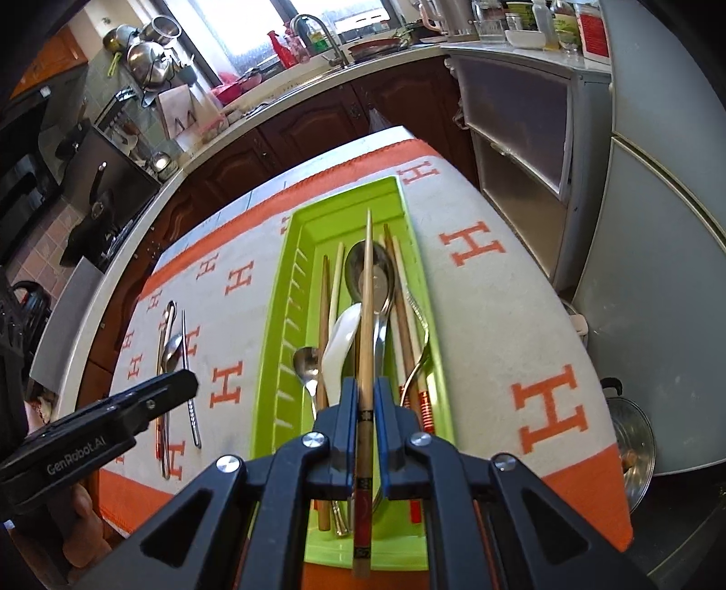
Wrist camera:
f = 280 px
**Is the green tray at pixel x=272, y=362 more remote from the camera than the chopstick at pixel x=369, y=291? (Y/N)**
Y.

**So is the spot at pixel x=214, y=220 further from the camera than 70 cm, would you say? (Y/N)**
N.

